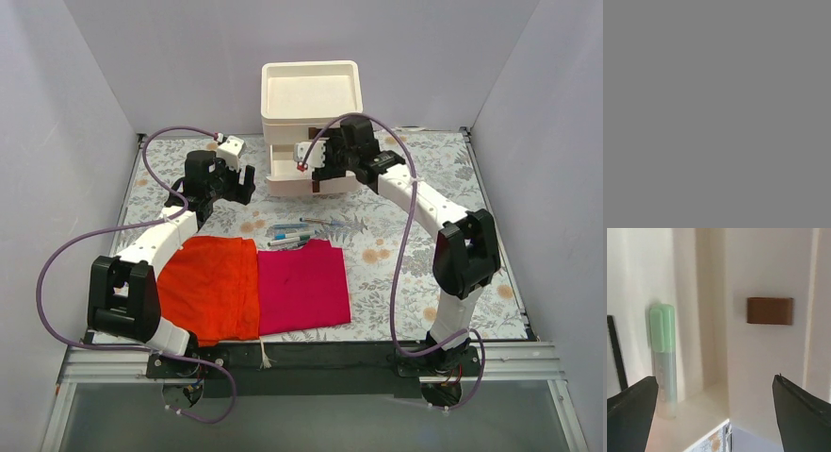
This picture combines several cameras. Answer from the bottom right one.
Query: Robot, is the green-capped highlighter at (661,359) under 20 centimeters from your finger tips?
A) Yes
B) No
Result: A
